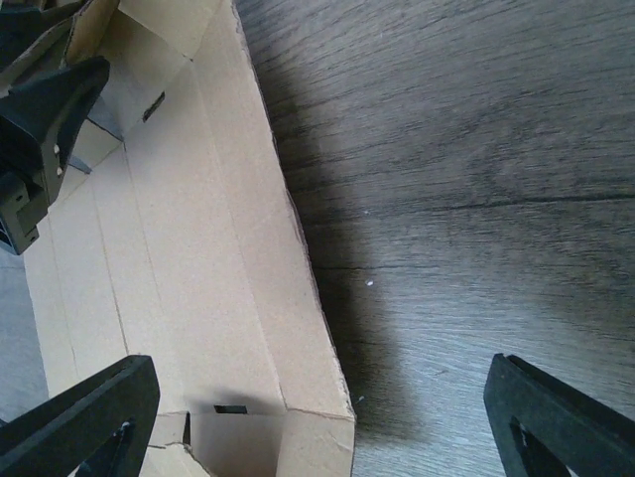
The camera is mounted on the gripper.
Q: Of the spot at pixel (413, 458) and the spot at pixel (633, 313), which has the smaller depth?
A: the spot at pixel (633, 313)
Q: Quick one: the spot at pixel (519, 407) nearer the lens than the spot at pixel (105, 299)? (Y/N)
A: Y
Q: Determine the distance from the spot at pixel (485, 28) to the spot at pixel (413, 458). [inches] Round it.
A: 6 in
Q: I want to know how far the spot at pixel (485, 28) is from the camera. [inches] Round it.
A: 5 in
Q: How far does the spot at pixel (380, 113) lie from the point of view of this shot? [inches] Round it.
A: 6 in
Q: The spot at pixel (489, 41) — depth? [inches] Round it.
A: 5 in
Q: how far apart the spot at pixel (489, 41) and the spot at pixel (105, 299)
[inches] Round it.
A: 11 in
